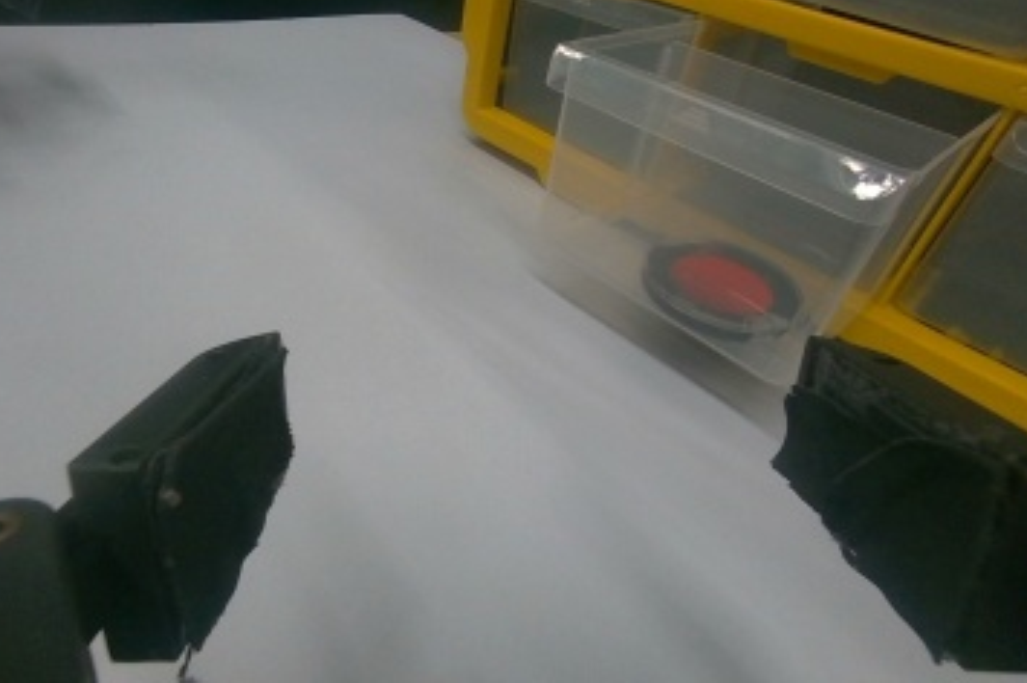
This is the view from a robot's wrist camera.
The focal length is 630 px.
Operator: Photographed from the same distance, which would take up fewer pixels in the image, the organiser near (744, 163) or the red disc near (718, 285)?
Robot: The red disc.
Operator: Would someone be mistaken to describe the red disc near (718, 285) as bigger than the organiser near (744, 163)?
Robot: Yes.
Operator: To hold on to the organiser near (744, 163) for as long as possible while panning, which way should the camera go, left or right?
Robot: Right.
